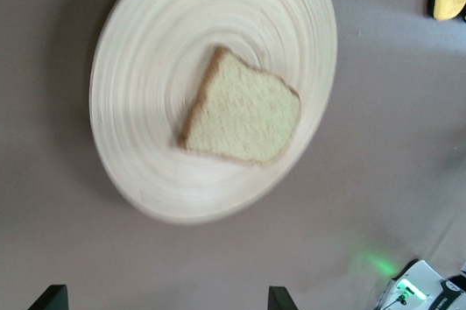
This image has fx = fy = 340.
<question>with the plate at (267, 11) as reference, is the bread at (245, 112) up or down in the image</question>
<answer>Down.</answer>
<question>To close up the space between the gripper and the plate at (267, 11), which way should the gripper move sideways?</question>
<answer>Right.</answer>
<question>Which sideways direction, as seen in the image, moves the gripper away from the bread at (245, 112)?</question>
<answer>Left.</answer>
